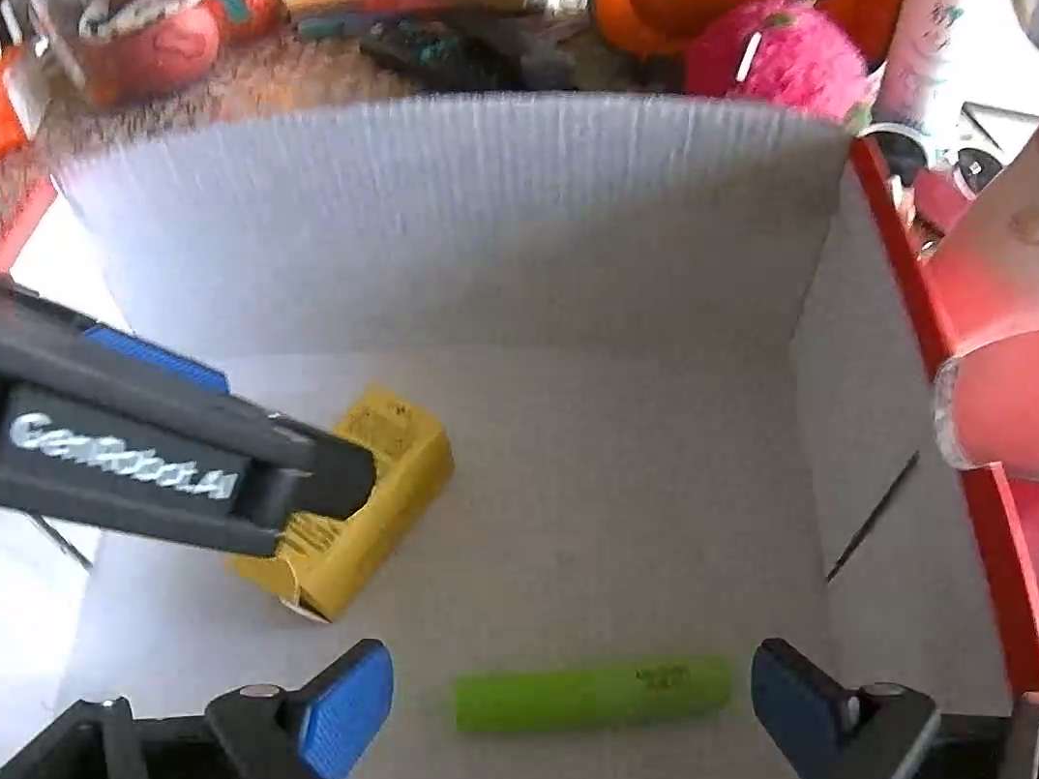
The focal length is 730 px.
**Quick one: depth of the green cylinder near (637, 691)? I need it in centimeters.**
Roughly 20.2 cm.

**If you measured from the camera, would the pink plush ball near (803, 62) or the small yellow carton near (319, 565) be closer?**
The small yellow carton sits closer.

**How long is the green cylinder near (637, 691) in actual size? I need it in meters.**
I make the green cylinder near (637, 691) about 0.080 m.

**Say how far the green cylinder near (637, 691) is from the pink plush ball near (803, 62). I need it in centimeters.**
It's about 30.1 cm.

